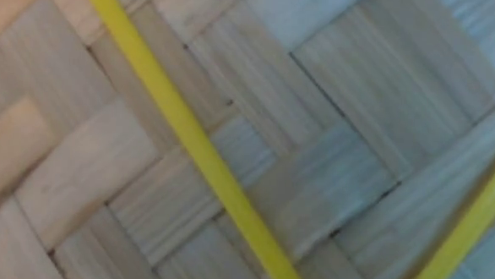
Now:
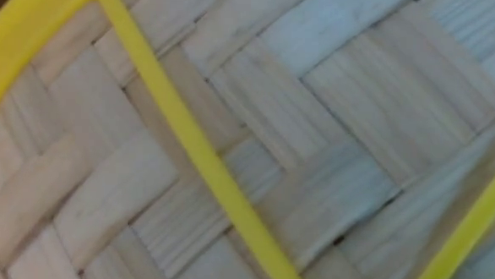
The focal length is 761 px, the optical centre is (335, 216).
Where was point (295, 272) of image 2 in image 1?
moved
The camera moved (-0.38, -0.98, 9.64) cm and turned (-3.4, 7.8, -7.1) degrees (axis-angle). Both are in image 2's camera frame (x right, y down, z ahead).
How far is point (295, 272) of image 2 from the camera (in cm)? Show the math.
In image 1: it moved, so can't triangulate
Depth by eye ≈ 11.5 cm
